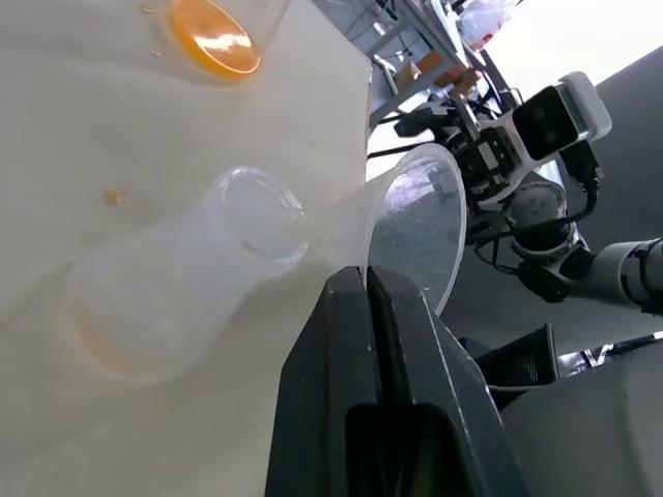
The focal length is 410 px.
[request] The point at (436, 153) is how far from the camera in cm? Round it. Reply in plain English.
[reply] Along the camera's viewing axis, the point at (436, 153) is 15 centimetres out.
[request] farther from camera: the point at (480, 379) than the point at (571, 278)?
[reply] no
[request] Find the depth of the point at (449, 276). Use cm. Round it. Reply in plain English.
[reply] From where the picture was taken, the point at (449, 276) is about 16 centimetres away.
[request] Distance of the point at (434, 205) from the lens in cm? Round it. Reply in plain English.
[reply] The range from the camera to the point at (434, 205) is 16 centimetres.
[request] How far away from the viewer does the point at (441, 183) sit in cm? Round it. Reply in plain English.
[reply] The point at (441, 183) has a depth from the camera of 16 centimetres.
